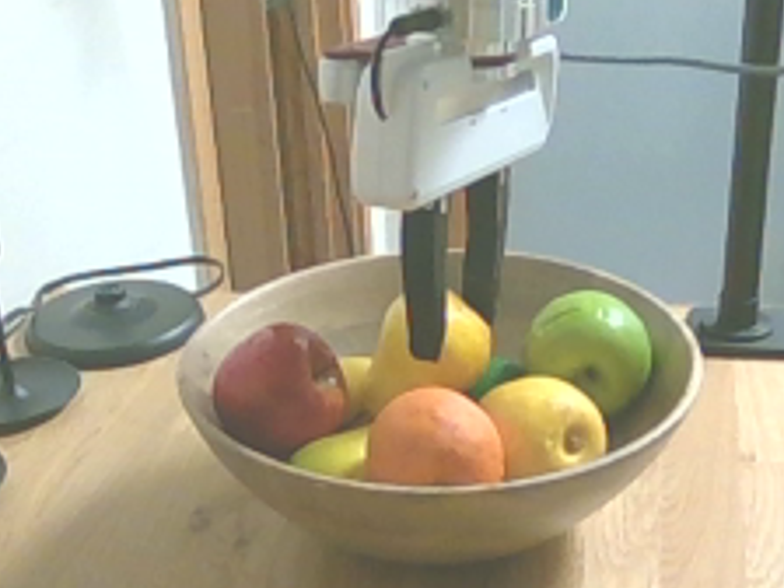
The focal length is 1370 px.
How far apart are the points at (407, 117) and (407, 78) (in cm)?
1.9
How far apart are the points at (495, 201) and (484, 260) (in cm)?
3.7
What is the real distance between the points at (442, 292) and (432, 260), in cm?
2.1
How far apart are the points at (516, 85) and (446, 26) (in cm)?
9.7
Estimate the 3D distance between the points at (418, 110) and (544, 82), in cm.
16.8
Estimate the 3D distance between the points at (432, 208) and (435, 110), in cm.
5.5
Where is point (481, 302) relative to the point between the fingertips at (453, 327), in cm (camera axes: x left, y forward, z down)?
-1.9, 1.7, -1.6
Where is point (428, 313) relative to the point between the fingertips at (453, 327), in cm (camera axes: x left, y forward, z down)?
1.8, -4.1, -0.5
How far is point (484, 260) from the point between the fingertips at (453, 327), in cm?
4.6
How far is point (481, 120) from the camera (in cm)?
76.4
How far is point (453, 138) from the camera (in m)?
0.737
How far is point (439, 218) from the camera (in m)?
0.757
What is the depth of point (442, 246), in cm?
76.8
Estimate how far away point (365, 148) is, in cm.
70.4
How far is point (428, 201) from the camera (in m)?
0.747
